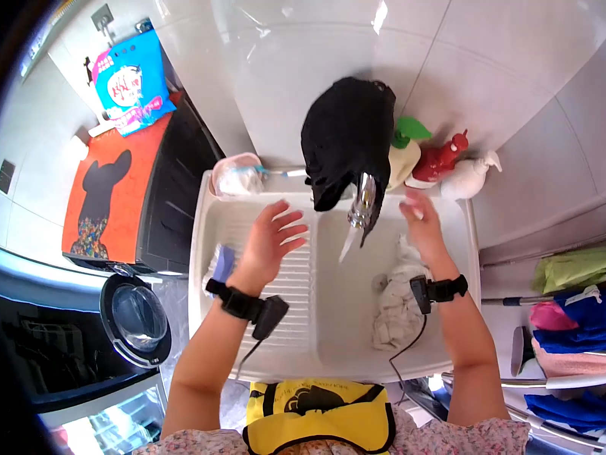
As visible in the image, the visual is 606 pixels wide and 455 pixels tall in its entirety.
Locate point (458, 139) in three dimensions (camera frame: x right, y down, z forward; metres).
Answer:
(0.285, -0.168, 0.342)

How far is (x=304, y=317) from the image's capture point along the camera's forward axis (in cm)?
56.4

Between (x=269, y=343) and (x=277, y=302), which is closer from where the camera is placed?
(x=277, y=302)

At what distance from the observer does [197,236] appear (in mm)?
591

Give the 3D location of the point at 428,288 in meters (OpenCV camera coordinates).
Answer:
(0.216, 0.108, 0.354)

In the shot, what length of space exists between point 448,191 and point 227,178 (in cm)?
57.6

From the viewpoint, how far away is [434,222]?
0.340 meters

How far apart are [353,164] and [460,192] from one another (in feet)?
1.387

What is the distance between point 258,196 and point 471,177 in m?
0.518

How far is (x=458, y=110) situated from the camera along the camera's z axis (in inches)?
12.85

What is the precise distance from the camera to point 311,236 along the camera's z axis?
0.639 meters

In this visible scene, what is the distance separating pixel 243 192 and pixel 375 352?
0.592 meters

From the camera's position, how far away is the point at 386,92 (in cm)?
23.0

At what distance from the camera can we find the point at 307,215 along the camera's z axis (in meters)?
0.644

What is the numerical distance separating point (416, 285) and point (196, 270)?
51.9 centimetres

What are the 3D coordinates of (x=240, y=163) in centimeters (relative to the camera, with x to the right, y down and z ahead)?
(-16.1, -15.9, 56.3)

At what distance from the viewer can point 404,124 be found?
32.5 cm

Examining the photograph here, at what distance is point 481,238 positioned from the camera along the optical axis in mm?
513

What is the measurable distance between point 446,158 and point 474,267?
330 millimetres
